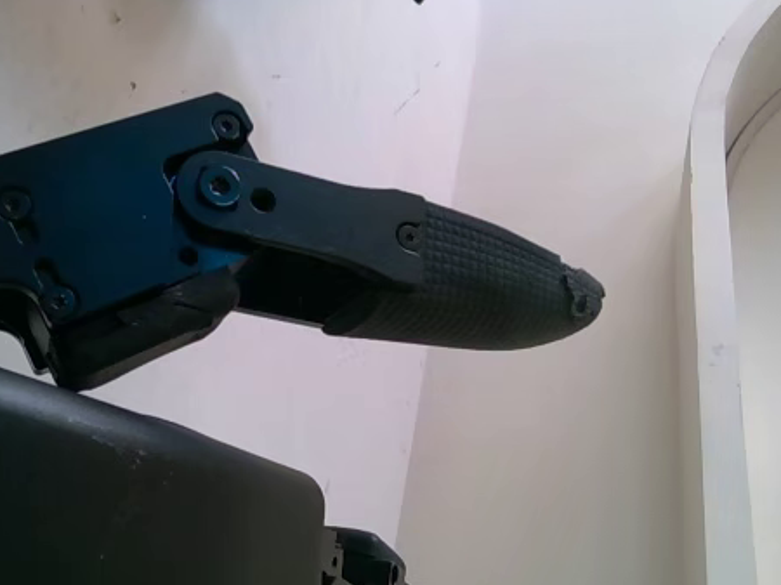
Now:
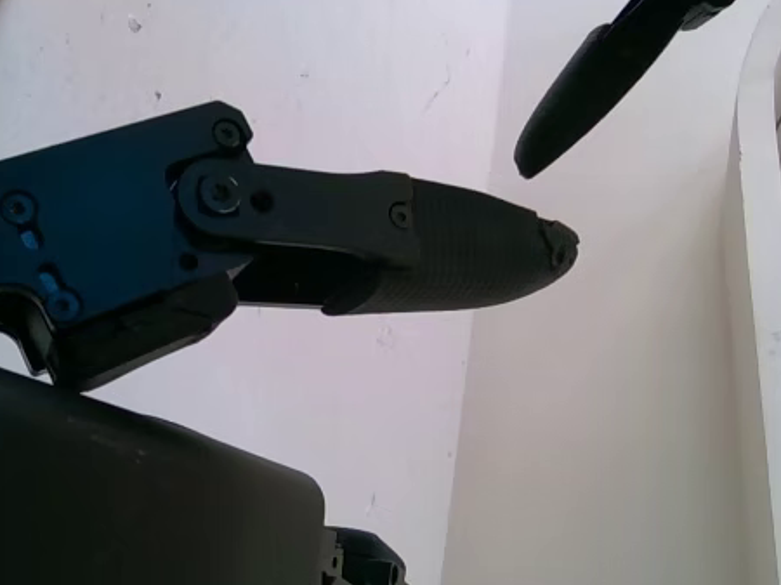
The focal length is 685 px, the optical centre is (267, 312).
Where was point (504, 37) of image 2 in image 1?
[474, 52]
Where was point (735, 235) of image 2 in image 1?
[683, 253]
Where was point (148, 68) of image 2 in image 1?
[125, 60]
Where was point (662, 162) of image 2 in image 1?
[620, 181]
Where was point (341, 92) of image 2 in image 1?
[311, 95]
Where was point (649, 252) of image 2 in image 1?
[605, 267]
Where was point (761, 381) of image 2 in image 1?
[700, 391]
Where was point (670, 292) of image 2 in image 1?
[623, 306]
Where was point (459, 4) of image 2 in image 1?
[430, 18]
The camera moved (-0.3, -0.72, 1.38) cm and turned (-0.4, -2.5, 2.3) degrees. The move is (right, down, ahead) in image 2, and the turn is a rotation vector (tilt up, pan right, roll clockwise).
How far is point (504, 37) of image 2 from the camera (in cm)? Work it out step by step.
Match in image 1: (474, 52)
Lens distortion: small
Corrected for the turn = (474, 52) rotated by (0.4, 2.5, -2.3) degrees = (497, 34)
Parallax in x = 497 - 504 = -7 px, too small to triangulate
Estimated depth ~ 75.1 cm
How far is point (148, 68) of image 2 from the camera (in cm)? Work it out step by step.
Match in image 1: (125, 60)
Lens distortion: small
Corrected for the turn = (125, 60) rotated by (0.4, 2.5, -2.3) degrees = (146, 62)
Parallax in y = 62 - 68 = -6 px, too small to triangulate
Estimated depth ~ 24.4 cm
